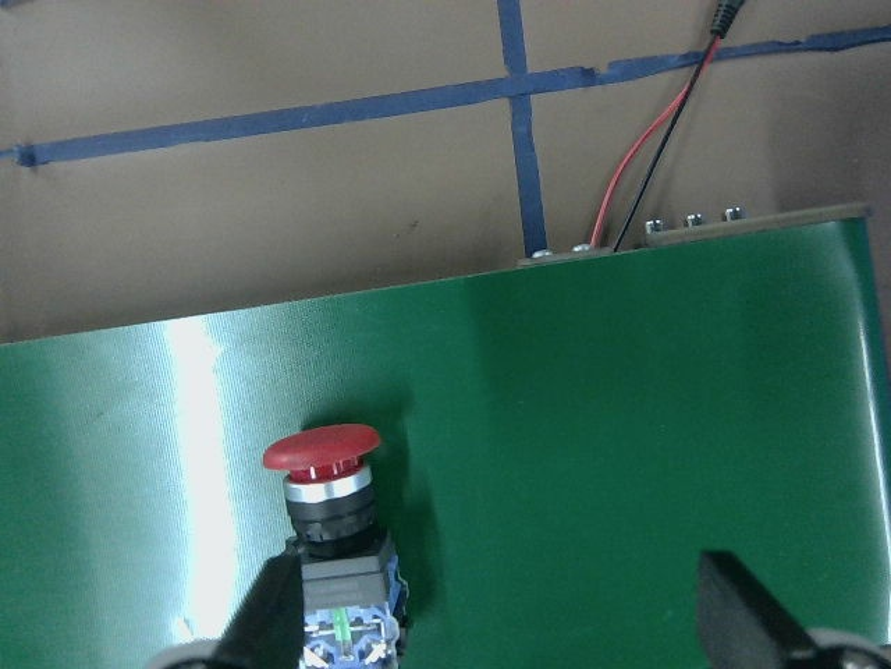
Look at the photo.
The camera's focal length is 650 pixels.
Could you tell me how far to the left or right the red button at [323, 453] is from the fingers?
About 2.1 in left, I think.
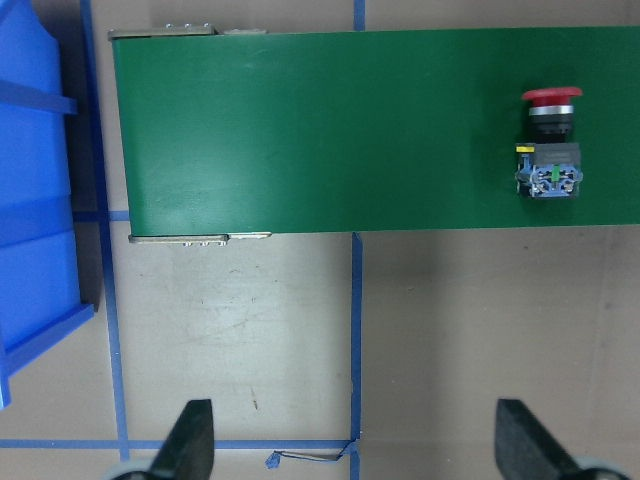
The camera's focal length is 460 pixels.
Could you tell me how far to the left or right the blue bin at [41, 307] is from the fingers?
About 9.7 in left, I think.
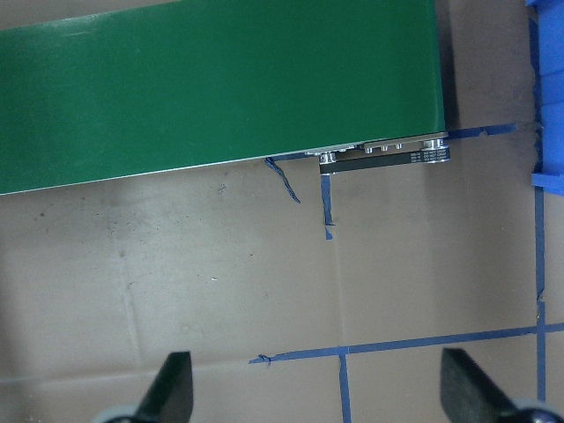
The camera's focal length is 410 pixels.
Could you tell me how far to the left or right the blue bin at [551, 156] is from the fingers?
About 10.7 in right, I think.
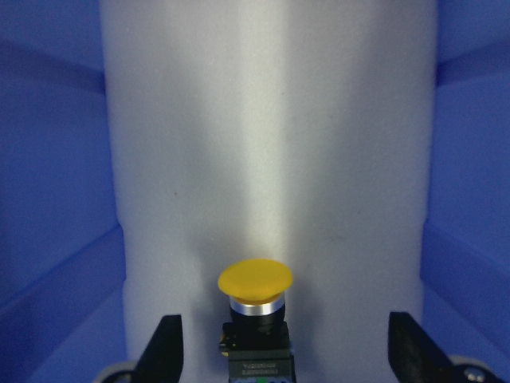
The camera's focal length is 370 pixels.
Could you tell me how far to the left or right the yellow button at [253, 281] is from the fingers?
About 0.5 in left, I think.
